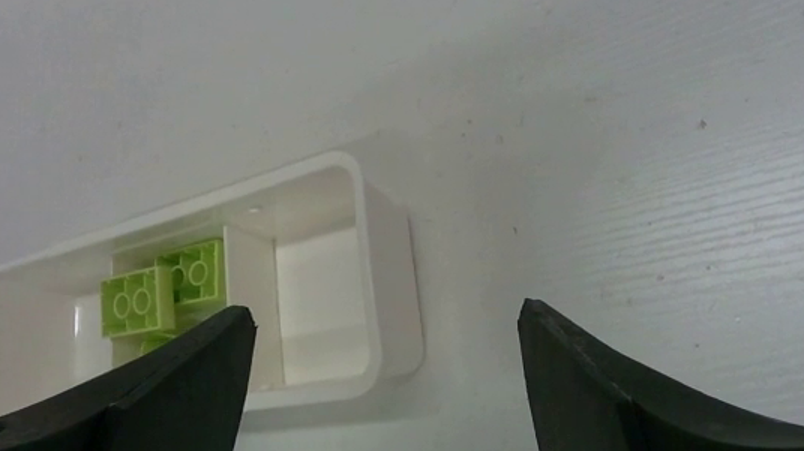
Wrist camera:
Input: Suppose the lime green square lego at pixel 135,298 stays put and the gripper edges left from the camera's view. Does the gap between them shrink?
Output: yes
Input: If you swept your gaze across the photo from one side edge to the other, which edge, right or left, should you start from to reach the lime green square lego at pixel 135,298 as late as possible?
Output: right
